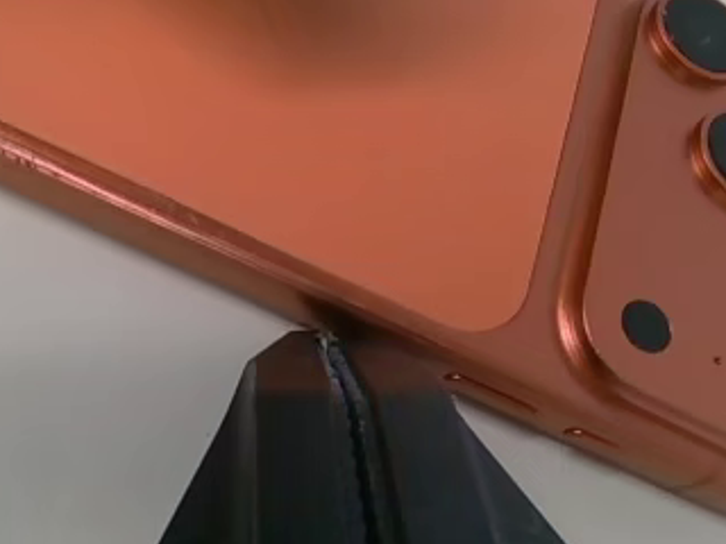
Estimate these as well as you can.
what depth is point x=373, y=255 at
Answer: About 9.6 centimetres.
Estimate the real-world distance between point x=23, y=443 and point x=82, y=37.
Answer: About 4.4 centimetres.
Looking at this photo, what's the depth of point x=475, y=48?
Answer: About 11.6 centimetres.
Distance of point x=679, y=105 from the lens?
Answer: About 12.5 centimetres.
